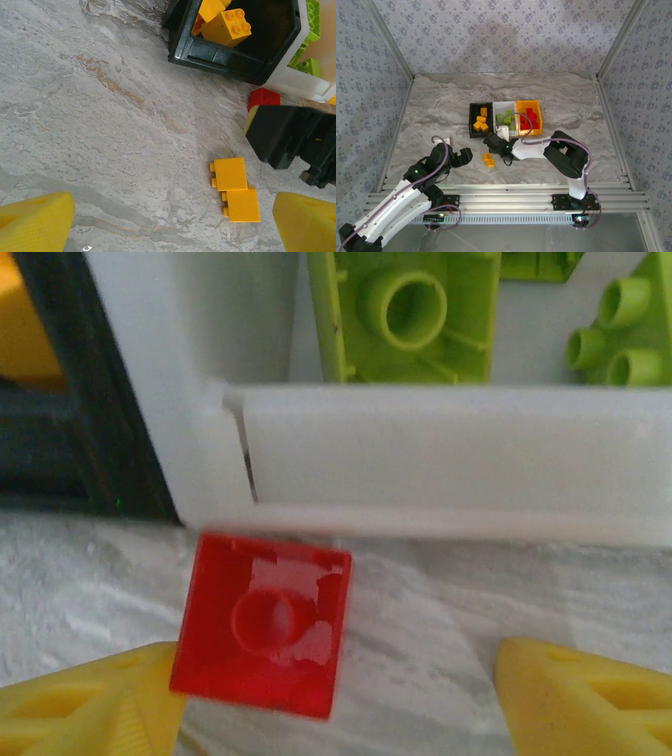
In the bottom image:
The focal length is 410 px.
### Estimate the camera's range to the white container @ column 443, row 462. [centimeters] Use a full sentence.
Measured from the camera, the white container @ column 443, row 462 is 6.8 centimeters away.

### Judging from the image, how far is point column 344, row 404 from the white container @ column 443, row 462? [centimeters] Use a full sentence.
As the crow flies, point column 344, row 404 to the white container @ column 443, row 462 is 1.9 centimeters.

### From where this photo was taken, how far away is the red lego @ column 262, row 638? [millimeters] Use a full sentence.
The red lego @ column 262, row 638 has a depth from the camera of 82 millimeters.

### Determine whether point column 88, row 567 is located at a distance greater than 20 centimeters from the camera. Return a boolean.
false

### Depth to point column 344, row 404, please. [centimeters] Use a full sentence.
From the lens, point column 344, row 404 is about 6.5 centimeters away.

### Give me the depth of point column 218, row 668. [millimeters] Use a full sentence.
Along the camera's viewing axis, point column 218, row 668 is 85 millimeters out.

